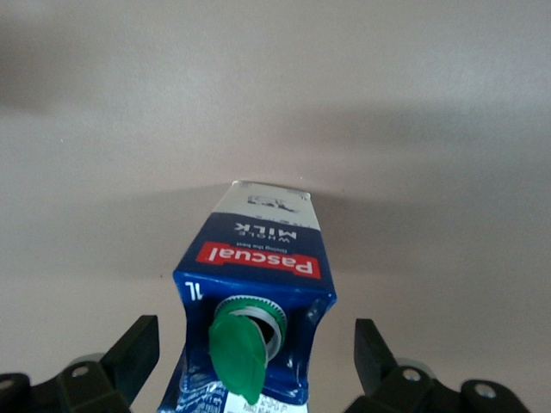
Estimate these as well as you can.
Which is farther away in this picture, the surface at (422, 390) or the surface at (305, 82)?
The surface at (305, 82).
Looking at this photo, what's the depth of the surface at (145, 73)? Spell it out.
Twenty-nine centimetres.
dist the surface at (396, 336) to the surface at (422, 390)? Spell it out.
Twenty-nine centimetres.
